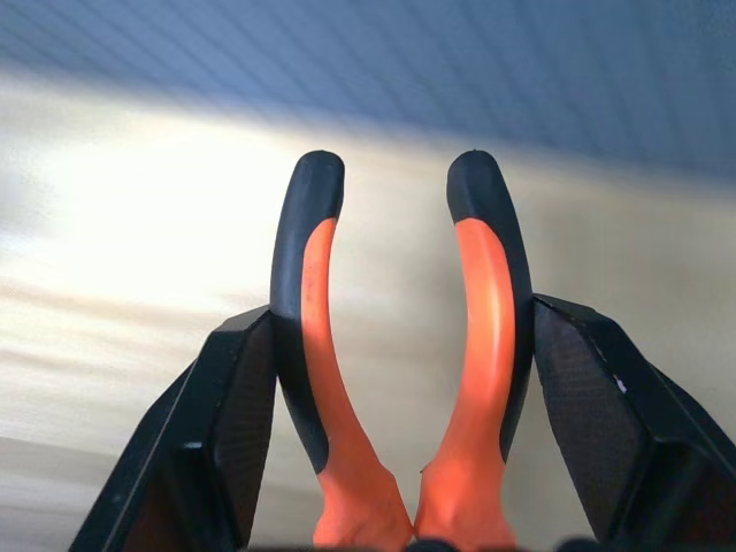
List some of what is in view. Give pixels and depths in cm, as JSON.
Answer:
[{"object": "orange-and-black pliers", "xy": [488, 334], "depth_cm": 9.0}]

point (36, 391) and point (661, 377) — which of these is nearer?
point (661, 377)

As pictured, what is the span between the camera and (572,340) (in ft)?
0.26

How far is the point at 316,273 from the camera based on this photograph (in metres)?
0.09

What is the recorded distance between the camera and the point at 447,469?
3.30 inches

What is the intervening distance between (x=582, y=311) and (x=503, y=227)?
23 mm

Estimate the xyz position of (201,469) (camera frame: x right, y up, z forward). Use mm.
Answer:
(-22, -27, 62)

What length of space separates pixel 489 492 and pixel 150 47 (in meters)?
0.24

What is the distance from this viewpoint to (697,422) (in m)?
0.06

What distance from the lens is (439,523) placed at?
8.0 centimetres

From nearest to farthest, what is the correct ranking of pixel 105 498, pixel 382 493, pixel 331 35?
pixel 105 498, pixel 382 493, pixel 331 35

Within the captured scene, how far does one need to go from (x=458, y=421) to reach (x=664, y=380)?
36 millimetres

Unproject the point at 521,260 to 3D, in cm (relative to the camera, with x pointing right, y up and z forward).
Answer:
(3.4, 0.3, 9.6)

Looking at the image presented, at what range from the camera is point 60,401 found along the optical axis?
20.9 cm

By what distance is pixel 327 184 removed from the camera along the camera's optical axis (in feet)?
0.33

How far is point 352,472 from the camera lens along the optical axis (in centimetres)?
8.6

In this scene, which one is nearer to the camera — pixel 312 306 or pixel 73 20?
pixel 312 306

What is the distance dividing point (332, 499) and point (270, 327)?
3.5cm
